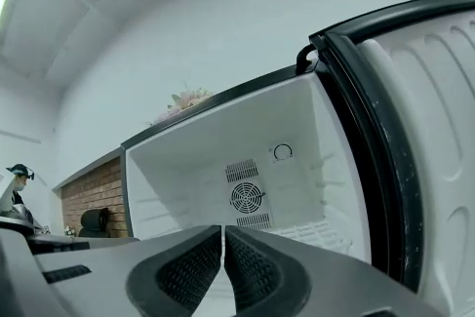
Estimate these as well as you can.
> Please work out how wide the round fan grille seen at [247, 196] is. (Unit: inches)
approximately 3 in
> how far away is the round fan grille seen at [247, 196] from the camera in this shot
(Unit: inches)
approximately 16 in
